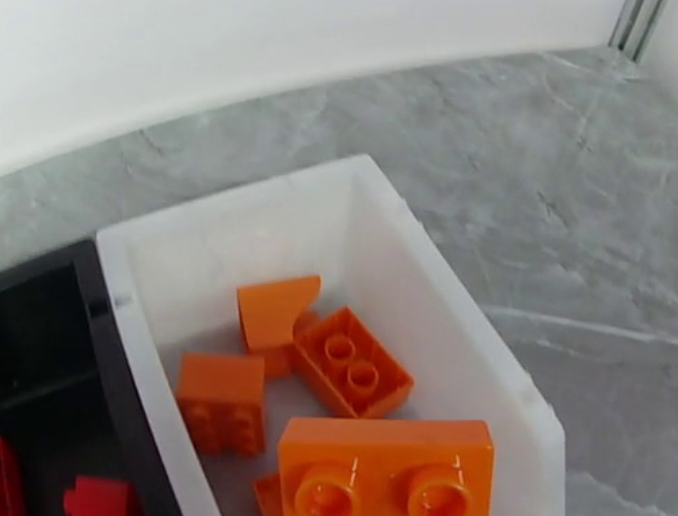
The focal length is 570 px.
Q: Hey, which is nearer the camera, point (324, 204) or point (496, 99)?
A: Point (324, 204), it seems.
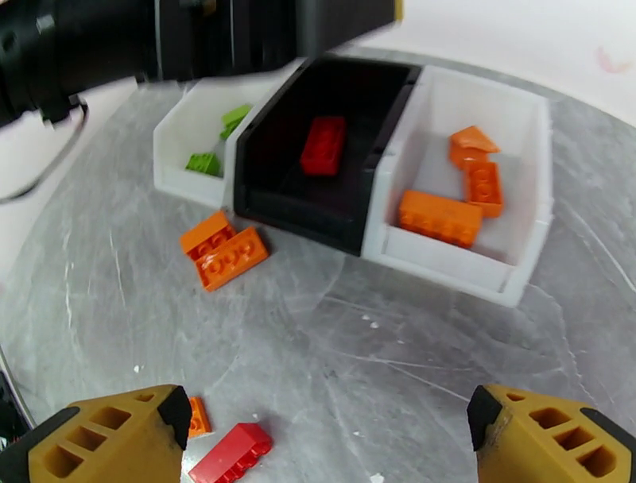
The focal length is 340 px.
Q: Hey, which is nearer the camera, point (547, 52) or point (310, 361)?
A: Point (310, 361), it seems.
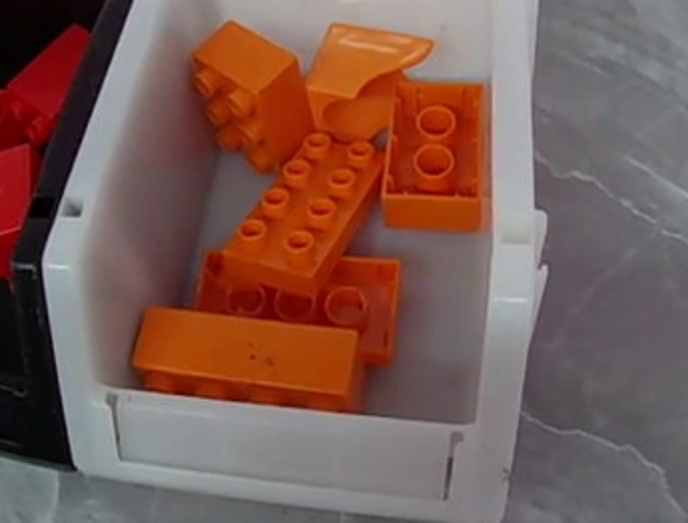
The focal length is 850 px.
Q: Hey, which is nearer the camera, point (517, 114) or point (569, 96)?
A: Point (517, 114), it seems.
